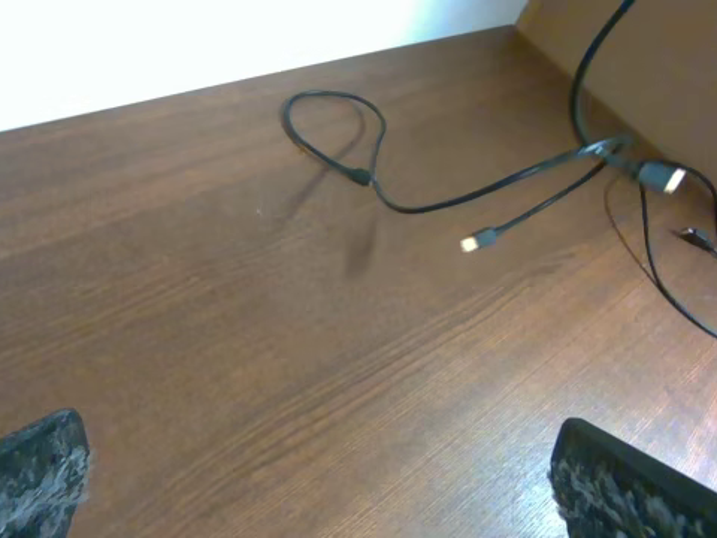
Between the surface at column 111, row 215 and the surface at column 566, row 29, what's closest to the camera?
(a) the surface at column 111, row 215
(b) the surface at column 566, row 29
a
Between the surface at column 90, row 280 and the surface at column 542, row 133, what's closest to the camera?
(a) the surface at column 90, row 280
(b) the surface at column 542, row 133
a
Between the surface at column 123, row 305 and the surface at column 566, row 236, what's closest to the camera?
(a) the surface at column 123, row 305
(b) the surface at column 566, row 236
a
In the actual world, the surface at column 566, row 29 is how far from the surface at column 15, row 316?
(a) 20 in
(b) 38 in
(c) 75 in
b
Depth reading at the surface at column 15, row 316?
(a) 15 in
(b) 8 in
a
